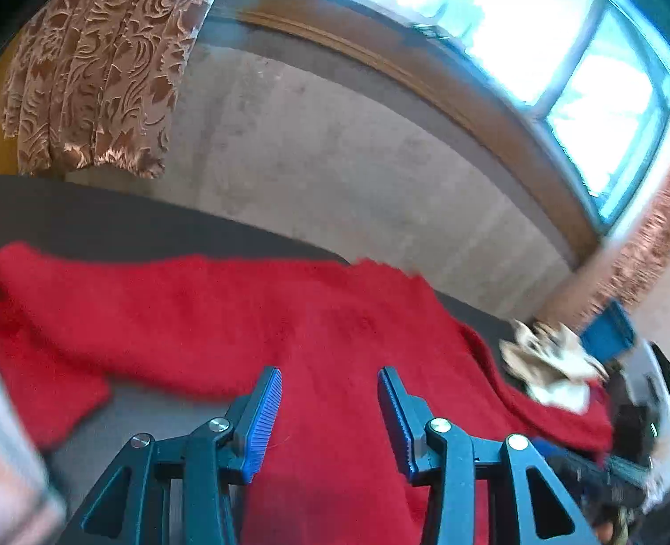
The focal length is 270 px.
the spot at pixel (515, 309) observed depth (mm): 918
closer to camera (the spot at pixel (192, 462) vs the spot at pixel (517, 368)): spot at pixel (192, 462)
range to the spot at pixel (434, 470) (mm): 61
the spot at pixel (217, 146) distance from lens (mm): 491
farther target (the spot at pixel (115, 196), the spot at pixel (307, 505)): spot at pixel (115, 196)
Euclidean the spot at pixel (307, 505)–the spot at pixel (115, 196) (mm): 471
